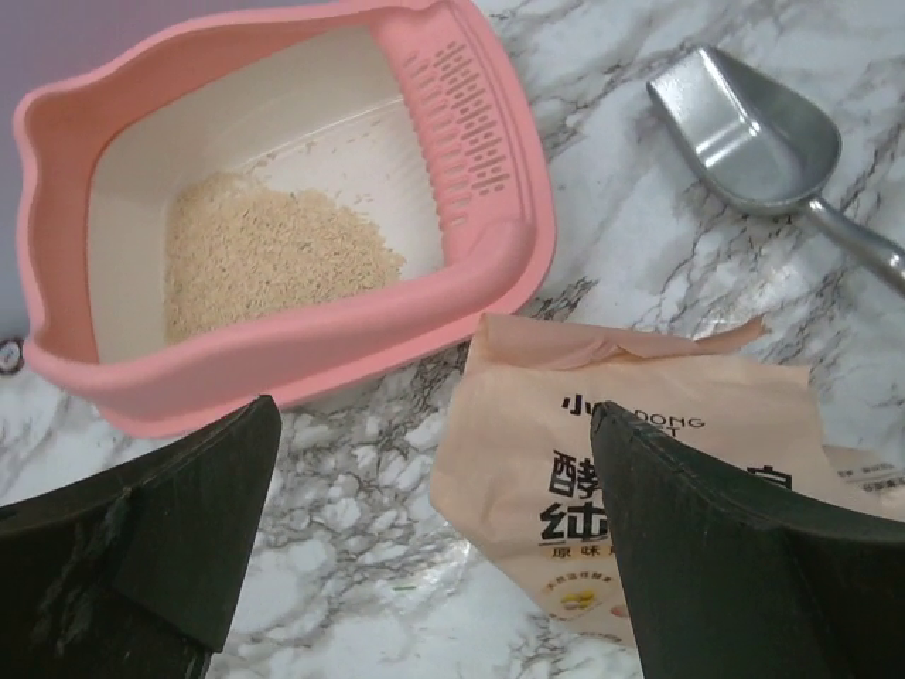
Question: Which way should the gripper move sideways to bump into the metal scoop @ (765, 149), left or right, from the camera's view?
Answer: right

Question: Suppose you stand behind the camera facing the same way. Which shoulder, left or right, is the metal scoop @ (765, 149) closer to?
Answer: right

